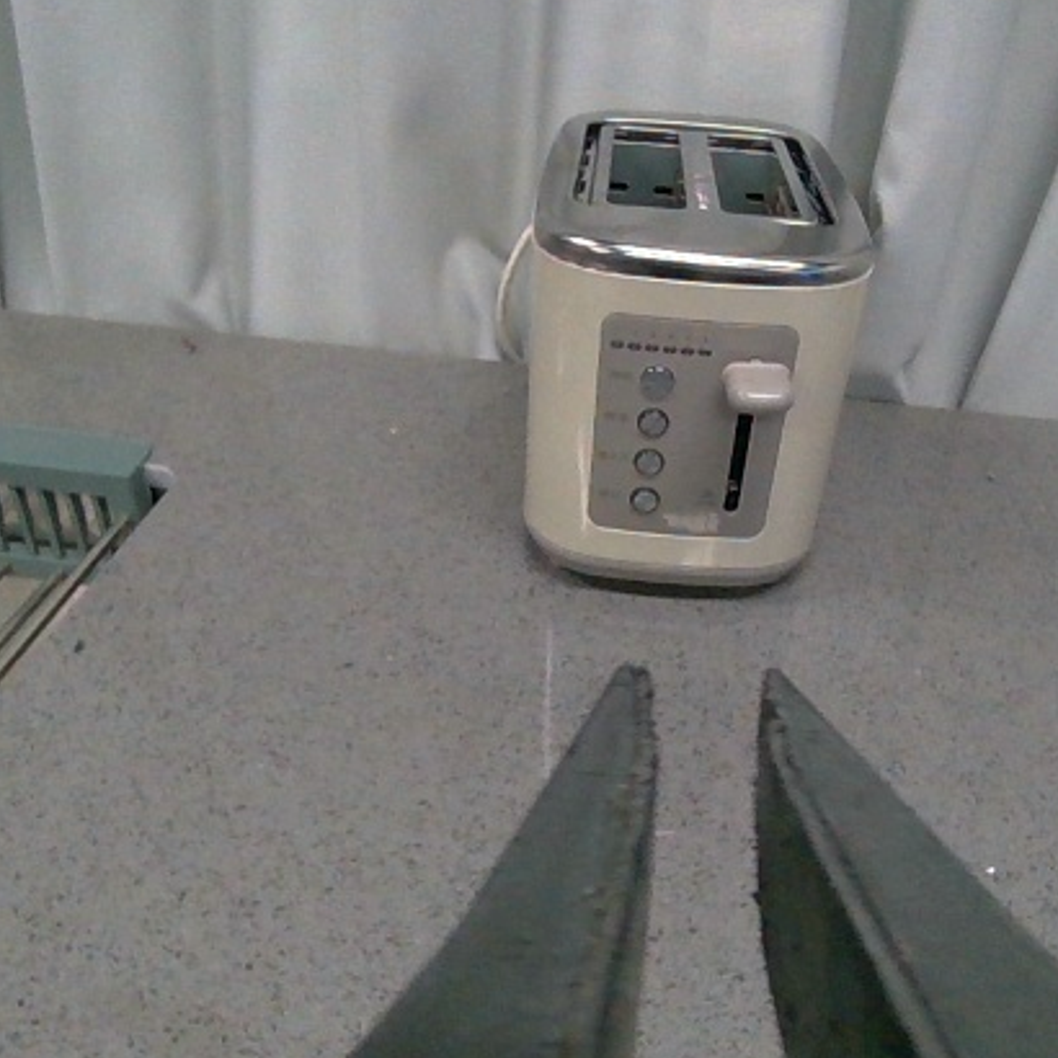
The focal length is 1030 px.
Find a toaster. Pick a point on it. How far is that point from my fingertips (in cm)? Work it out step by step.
Where the fingertips would meet: pixel (697, 697), depth ≈ 10.2 cm
Toaster: pixel (659, 424), depth ≈ 45.8 cm
Ahead = object depth - fingertip depth = 45.8 - 10.2 = 35.6 cm
Right of the fingertips ≈ 1.9 cm
Down from the fingertips ≈ -5.7 cm
Straight-line distance = √(ahead² + right² + down²) = √(35.6² + 1.9² + (-5.7)²) = 36.1 cm
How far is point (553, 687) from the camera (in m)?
0.463
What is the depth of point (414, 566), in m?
0.534
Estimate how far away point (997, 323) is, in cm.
67.5
